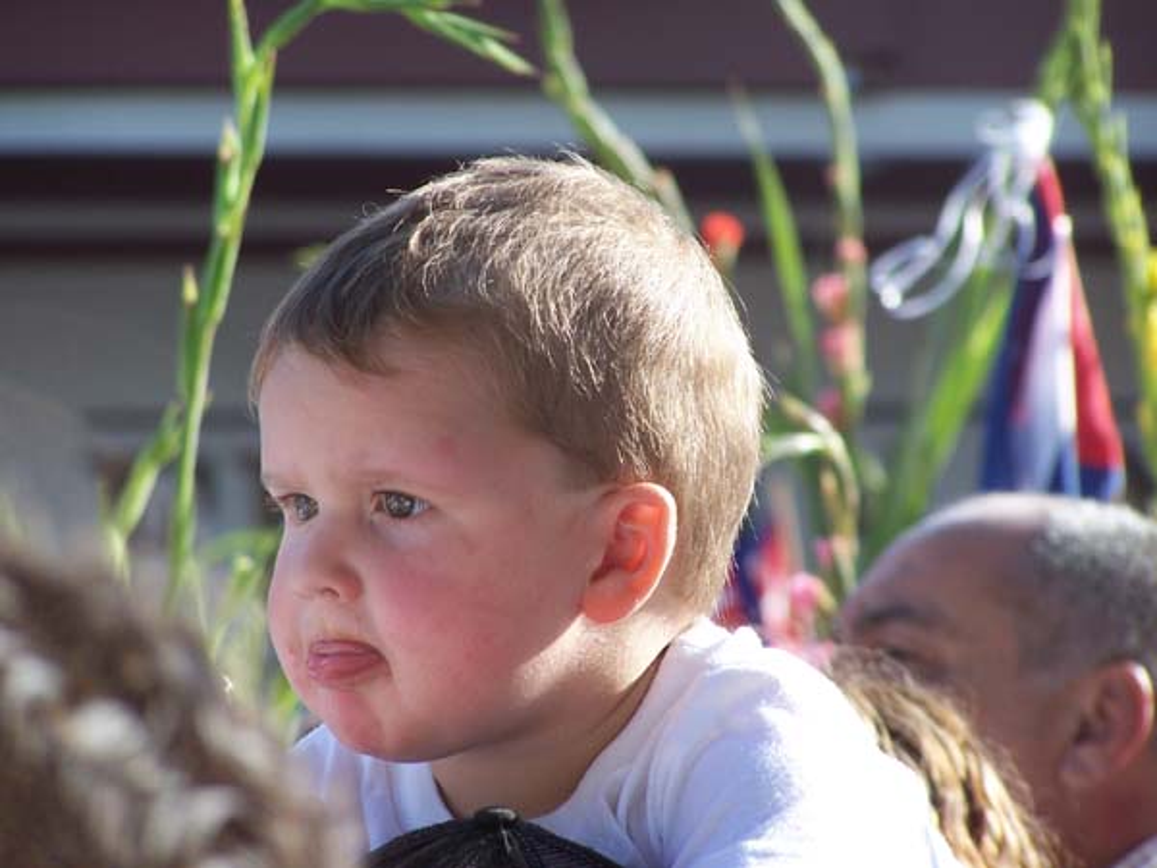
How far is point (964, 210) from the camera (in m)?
4.63
